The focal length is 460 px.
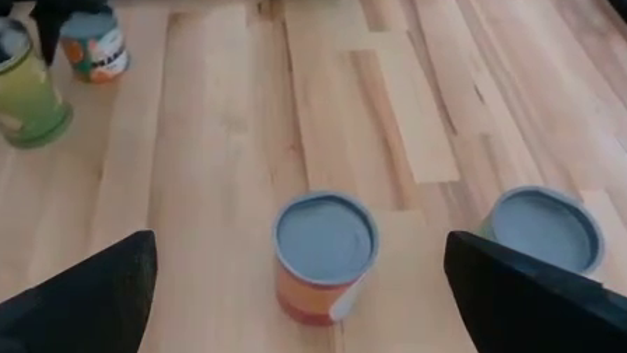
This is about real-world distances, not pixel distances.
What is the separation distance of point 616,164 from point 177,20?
0.479 meters

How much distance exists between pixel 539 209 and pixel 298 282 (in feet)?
0.539

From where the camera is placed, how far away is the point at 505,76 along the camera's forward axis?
0.496 m

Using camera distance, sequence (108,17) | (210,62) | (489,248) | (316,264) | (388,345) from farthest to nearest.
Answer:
1. (210,62)
2. (108,17)
3. (388,345)
4. (316,264)
5. (489,248)

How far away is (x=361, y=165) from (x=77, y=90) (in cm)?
30.4

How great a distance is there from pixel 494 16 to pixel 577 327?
1.815ft

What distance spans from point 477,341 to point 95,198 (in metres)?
0.359

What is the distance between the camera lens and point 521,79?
1.627 ft

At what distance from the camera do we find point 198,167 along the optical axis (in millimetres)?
406

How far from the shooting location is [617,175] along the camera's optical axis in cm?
43.2

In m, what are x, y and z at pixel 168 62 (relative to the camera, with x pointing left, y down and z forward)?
(0.160, -0.126, 0.484)

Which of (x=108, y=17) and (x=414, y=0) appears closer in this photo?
(x=108, y=17)

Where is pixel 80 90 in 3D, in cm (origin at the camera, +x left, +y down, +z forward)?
(24.5, -9.0, 45.2)

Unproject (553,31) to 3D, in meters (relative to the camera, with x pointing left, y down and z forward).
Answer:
(-0.273, -0.166, 0.544)

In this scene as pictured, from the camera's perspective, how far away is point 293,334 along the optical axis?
329mm

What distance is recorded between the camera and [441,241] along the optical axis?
0.380 meters

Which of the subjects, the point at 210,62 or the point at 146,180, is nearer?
the point at 146,180

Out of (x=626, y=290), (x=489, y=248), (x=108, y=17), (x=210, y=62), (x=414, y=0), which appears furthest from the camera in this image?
(x=414, y=0)

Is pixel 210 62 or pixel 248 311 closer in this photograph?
pixel 248 311

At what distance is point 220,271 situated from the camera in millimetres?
351

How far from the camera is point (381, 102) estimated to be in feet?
1.521

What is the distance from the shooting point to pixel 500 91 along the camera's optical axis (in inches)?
19.02

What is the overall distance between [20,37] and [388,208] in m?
0.341
